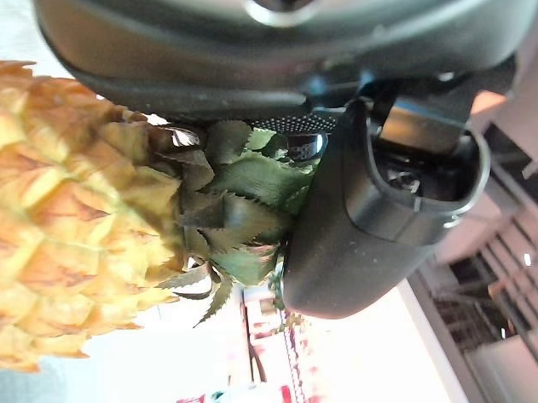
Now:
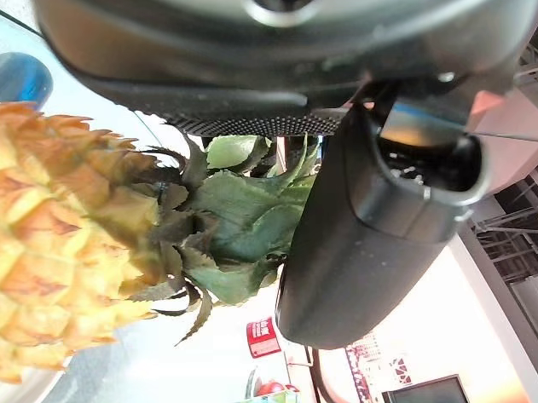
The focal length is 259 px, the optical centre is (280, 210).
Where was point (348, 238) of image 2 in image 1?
on the gripper
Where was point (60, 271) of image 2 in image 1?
moved
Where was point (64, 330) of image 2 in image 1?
moved
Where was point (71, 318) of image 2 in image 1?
moved
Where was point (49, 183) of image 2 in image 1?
moved
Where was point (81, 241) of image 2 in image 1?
moved
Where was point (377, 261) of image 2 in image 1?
on the gripper
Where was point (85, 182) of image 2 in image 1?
moved
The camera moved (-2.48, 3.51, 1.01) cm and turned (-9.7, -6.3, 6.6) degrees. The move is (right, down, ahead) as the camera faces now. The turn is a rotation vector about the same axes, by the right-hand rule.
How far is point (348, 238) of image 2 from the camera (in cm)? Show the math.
In image 1: it moves with the camera, so can't triangulate
Estimated depth ≈ 6.3 cm
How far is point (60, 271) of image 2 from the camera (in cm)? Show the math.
In image 1: it moved, so can't triangulate
Estimated depth ≈ 8.1 cm
